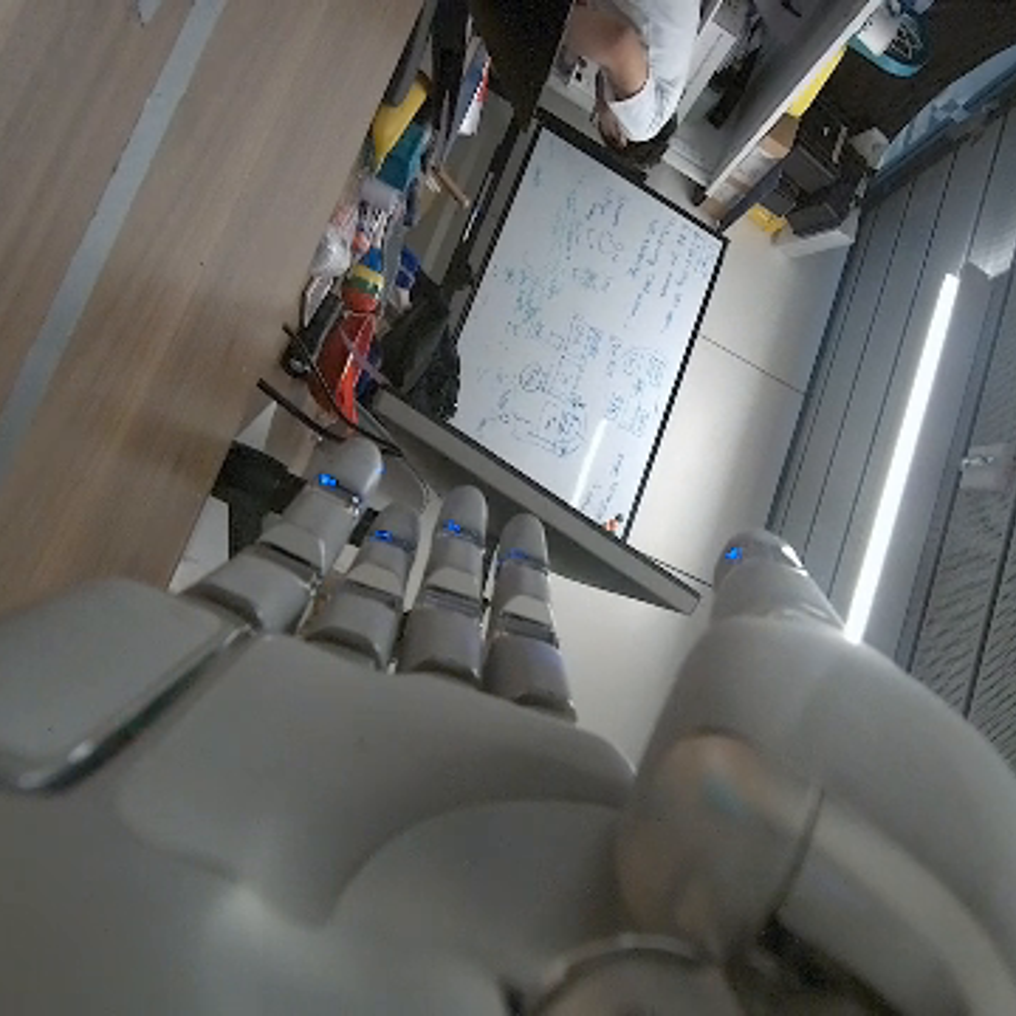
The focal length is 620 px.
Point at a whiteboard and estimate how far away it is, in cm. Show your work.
Location: (599, 272)
Opposite edges: (477, 290), (681, 365)
Apparent size = √((681 − 477)² + (365 − 290)²) = 217 px
Real size ≈ 72.6 cm
Distance from the camera = focal length × real size / apparent size = 620 × 72.6 / 217 = 207.4 cm
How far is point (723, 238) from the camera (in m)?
2.173
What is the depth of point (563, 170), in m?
2.001
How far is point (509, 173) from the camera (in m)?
1.989
